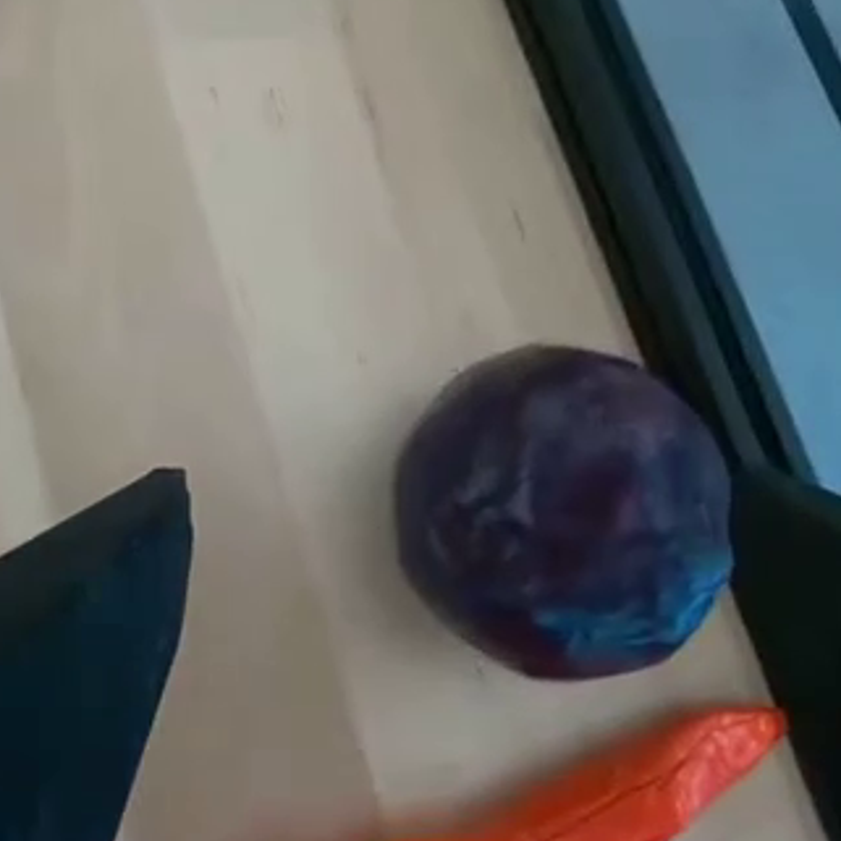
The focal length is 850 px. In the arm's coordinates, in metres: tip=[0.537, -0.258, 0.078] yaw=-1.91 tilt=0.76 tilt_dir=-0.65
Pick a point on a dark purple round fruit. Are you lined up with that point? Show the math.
Dark purple round fruit: at (564, 478)
Spot straight below the gripper: (320, 592)
Gap right in the picture ~ 0.035 m
Gap up in the picture ~ 0.016 m
Picture right, in the arm's axes = (cos(yaw), sin(yaw)) = (cos(-1.91), sin(-1.91)) = (-0.333, -0.943)
Picture up, in the arm's axes = (-sin(yaw), cos(yaw)) = (0.943, -0.333)
Move = gap right * picture right + gap up * picture up = 0.035 * (-0.333, -0.943) + 0.016 * (0.943, -0.333) = (0.003, -0.038) m
New position = tip + move = (0.537, -0.258) + (0.003, -0.038) = (0.540, -0.296) m
Length of the move = sqrt(0.003**2 + (-0.038)**2) = 0.038 m
Lined up (within 0.02 m)? 0.038 >= 0.02, so no
